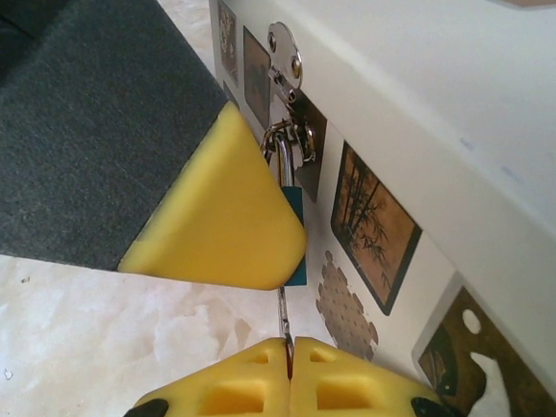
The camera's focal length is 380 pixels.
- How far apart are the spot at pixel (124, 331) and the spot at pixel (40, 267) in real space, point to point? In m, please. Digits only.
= 0.082
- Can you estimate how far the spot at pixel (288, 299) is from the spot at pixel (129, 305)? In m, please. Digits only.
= 0.085
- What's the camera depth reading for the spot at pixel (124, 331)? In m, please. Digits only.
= 0.190
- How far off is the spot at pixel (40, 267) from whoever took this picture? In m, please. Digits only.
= 0.230
